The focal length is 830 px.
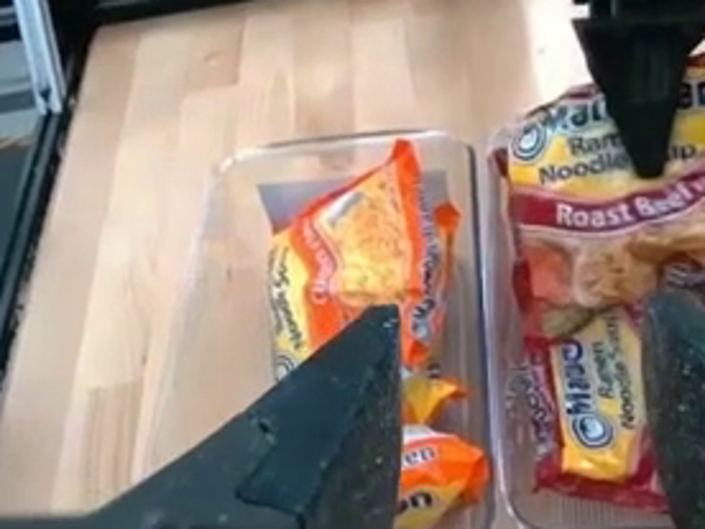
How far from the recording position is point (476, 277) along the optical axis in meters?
0.433

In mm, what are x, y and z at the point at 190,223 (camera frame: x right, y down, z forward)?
(-114, -30, 611)

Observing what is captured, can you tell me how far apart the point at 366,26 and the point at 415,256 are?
1.070 feet

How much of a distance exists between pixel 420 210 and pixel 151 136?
1.005ft

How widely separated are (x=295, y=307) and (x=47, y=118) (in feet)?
1.224

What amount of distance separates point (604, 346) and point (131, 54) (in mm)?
504

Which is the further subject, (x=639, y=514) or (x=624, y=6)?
(x=639, y=514)

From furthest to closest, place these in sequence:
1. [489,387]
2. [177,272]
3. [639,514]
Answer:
1. [177,272]
2. [489,387]
3. [639,514]

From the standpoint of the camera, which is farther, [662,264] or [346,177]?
[346,177]

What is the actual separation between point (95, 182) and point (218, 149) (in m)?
0.096

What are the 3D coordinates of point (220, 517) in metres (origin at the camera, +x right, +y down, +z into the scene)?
(-0.009, 0.017, 0.060)

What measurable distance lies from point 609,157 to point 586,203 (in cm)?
2.4

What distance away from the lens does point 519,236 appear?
0.419 m

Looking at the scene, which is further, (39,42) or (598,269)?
(39,42)

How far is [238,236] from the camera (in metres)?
0.544

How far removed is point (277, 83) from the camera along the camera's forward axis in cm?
67.6

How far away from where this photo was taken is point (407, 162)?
456 mm

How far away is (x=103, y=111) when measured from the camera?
2.309 feet

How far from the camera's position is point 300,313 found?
0.444 m

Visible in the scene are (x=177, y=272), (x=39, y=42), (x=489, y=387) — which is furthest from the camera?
(x=39, y=42)

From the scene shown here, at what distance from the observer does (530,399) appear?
0.424 metres

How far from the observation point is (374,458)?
8.3 cm

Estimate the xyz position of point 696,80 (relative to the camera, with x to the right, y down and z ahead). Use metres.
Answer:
(0.157, -0.084, 0.361)
